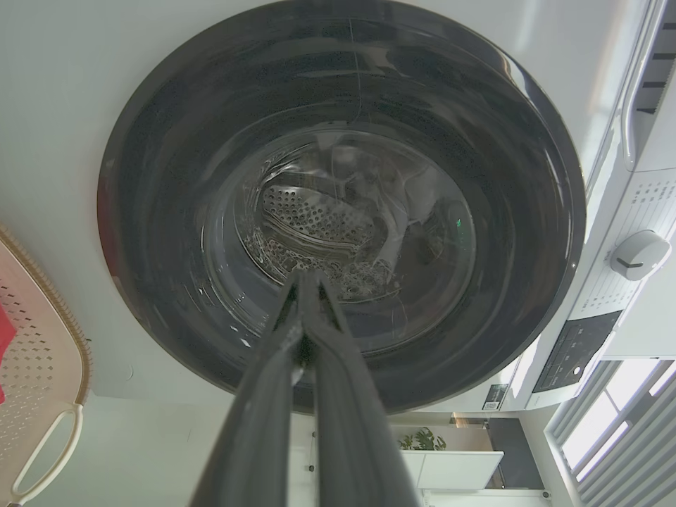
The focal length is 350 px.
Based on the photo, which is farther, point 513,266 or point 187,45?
point 513,266

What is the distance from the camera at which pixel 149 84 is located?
0.250m

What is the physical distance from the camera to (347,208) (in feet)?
1.220

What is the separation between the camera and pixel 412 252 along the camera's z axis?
38.6 cm

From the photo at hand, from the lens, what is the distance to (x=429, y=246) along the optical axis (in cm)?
37.6

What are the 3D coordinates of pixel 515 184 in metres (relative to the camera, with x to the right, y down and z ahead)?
(0.145, -0.057, 0.297)

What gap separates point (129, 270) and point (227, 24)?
10.04 inches

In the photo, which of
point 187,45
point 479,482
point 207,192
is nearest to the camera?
point 187,45

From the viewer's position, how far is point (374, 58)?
0.249 meters

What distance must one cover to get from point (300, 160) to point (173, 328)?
0.827 ft

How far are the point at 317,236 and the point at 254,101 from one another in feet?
0.537

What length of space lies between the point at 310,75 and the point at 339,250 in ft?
0.631

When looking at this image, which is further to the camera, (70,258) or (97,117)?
(70,258)

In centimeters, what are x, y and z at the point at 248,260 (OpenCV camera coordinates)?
(-10.6, 0.8, 40.1)

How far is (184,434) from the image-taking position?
0.962 m

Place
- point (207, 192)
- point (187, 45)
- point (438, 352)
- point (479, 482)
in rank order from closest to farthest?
point (187, 45) < point (207, 192) < point (438, 352) < point (479, 482)

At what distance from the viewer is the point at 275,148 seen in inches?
12.50

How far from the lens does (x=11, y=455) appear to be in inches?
12.72

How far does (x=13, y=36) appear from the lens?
257mm

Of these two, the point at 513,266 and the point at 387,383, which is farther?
the point at 387,383

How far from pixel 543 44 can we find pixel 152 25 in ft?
0.965

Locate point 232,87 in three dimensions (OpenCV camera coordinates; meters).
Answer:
(-0.081, -0.127, 0.260)

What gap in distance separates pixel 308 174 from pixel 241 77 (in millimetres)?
116
